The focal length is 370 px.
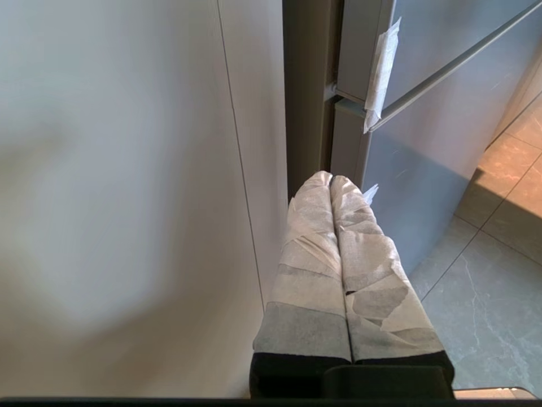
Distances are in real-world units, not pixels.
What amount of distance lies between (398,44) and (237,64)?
0.488 feet

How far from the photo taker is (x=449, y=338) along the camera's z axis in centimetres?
100.9

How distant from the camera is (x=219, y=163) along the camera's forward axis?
371 millimetres

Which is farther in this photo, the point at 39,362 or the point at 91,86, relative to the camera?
the point at 39,362

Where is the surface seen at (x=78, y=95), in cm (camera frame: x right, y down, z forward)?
(-12.1, -6.8, 24.2)

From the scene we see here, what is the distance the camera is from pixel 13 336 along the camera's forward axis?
12.07 inches

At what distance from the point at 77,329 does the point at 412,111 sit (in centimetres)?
41.9

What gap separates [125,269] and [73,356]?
0.104 metres

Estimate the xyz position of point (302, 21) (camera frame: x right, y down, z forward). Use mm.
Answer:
(30, -176, 358)

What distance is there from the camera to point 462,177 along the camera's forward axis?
2.851 feet

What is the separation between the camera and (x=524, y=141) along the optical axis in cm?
155.1

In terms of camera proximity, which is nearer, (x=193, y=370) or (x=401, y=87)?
(x=401, y=87)

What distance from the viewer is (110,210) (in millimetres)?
307

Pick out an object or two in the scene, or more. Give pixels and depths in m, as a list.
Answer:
- white cabinet panel (104, 198): 0.298 m

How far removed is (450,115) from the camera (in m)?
0.533

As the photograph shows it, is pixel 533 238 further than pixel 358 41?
Yes

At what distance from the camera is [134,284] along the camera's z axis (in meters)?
0.377

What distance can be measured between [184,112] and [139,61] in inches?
2.23
